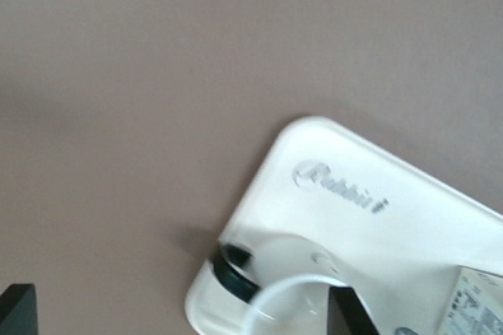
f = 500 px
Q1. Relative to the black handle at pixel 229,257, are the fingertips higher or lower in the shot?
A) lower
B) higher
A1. A)

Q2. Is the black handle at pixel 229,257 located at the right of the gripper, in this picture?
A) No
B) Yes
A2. B)

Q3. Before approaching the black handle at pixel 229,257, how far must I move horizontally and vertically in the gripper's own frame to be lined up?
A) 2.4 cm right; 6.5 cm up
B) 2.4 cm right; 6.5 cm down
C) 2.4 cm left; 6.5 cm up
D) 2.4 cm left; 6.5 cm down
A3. B)

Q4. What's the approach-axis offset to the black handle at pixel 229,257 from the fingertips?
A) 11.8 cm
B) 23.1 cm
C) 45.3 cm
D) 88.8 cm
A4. B)

